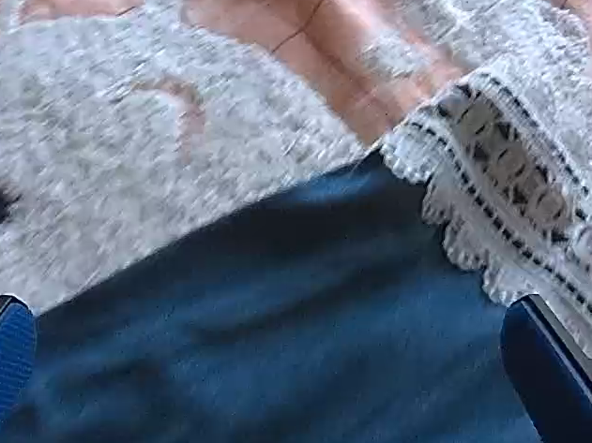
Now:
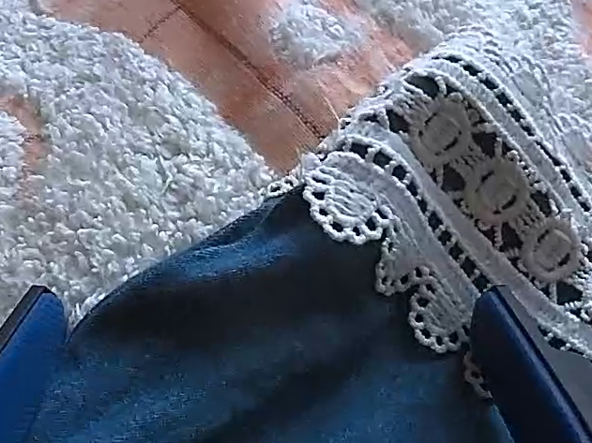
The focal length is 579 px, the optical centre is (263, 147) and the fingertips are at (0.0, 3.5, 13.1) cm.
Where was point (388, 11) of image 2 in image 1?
[448, 45]
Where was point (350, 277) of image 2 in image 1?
[406, 205]
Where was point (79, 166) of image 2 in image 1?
[227, 132]
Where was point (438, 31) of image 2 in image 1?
[482, 61]
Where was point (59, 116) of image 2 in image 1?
[211, 99]
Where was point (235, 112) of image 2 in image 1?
[338, 106]
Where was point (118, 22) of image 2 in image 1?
[253, 37]
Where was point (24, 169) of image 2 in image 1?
[186, 132]
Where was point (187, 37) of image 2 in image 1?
[304, 53]
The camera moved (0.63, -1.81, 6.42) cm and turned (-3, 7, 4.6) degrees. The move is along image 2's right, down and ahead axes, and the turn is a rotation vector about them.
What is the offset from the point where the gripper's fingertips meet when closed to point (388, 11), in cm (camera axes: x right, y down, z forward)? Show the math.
In image 1: (448, 45)
Lens distortion: too large to triangulate
Depth ≈ 16.3 cm
Right of the camera ≈ 3.7 cm
Down from the camera ≈ -4.0 cm
From the fingertips = (right, down, depth) - fingertips = (3.7, -4.0, 16.3) - (0.0, 3.5, 13.1) = (3.7, -7.5, 3.2) cm
If I closed now, would that point be between the fingertips? no
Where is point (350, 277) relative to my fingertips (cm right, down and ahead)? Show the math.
In image 1: (406, 205)
Lens distortion: small
Without the rotation = (406, 205) rotated by (3, -7, -4.6) degrees = (335, 165)
Shift in y = 165 - 277 = -112 px
Pixels from centre = 165 - 147 = 18 px
Depth = (focal length × move down - pixels from centre × move ahead) / shift = (579 × (-1.81) - 18 × 6.42) / (-112) = (-1047.99 - 115.56) / (-112) = -1163.55 / (-112) = 10.4 cm
Right of the camera = (x - centre x) × depth / focal length = (350 - 263) × 10.4 / 579 = 1.6 cm
Down from the camera = (y - centre y) × depth / focal length = (277 - 147) × 10.4 / 579 = 2.3 cm
From the fingertips = (right, down, depth) - fingertips = (1.6, 2.3, 10.4) - (0.0, 3.5, 13.1) = (1.6, -1.2, -2.7) cm
If I closed now, would that point be between the fingertips? maybe
